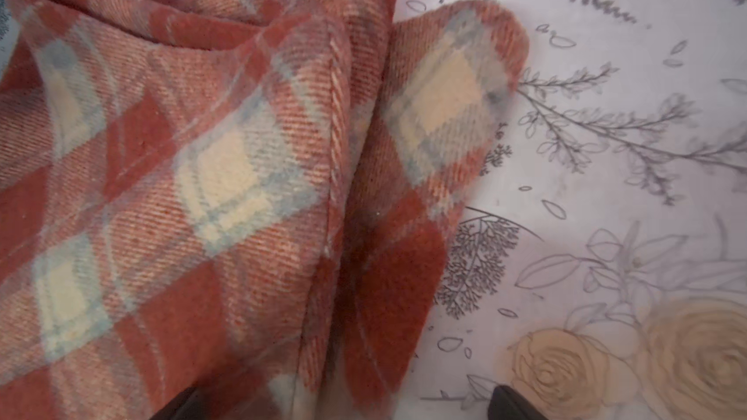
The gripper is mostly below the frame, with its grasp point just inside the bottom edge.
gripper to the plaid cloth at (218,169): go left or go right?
left
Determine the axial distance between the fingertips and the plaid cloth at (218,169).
33 mm
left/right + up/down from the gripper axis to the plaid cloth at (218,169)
left 40 mm, up 63 mm
